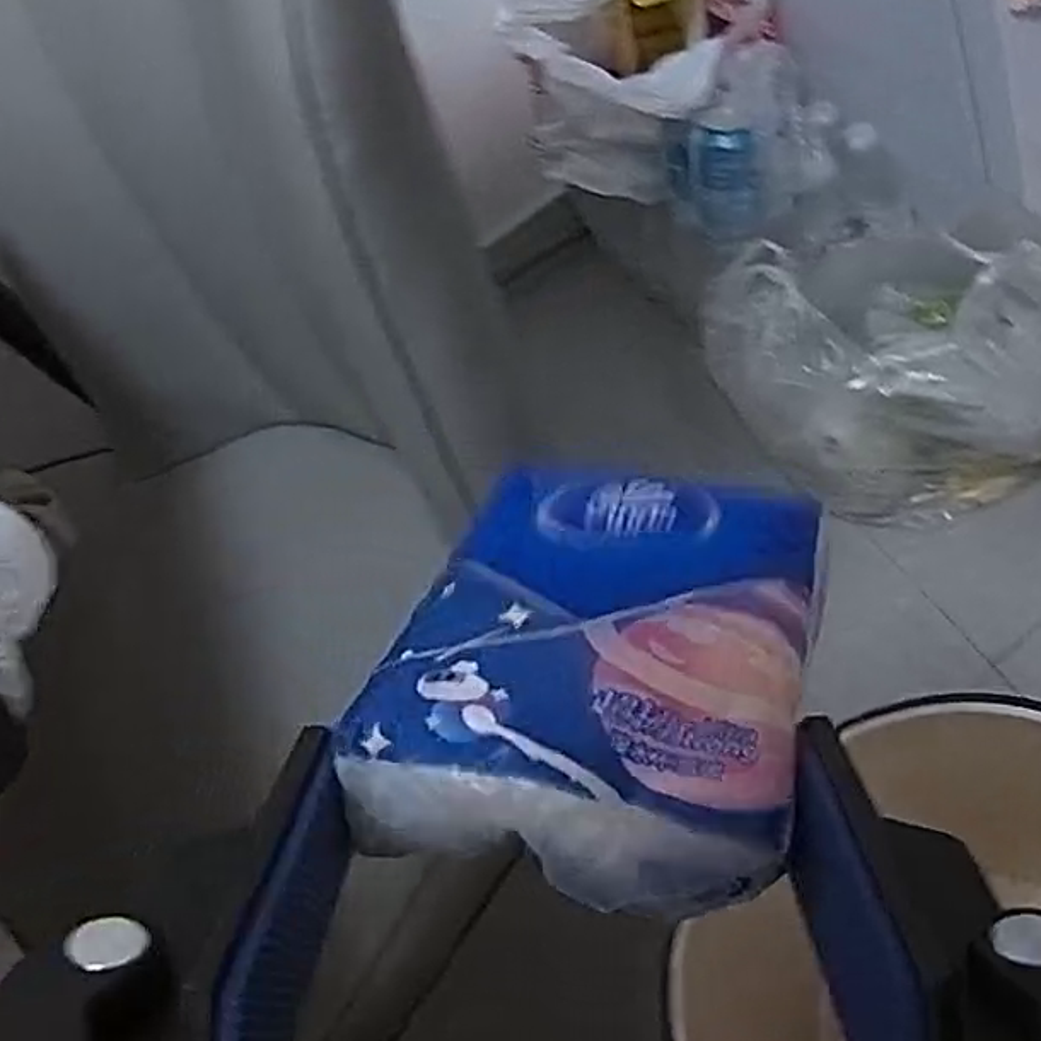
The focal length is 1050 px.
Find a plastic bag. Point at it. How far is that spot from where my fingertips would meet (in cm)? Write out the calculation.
Where the fingertips would meet: at (564, 761), depth ≈ 12.9 cm
Plastic bag: at (901, 360), depth ≈ 84.4 cm
Ahead = object depth − fingertip depth = 84.4 − 12.9 = 71.5 cm
Right of the fingertips ≈ 28.9 cm
Down from the fingertips ≈ -13.0 cm
Distance = √(ahead² + right² + down²) = √(71.5² + 28.9² + (-13.0)²) = 78.2 cm
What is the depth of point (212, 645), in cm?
61.4
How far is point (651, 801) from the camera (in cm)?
10.6
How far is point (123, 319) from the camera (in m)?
0.660
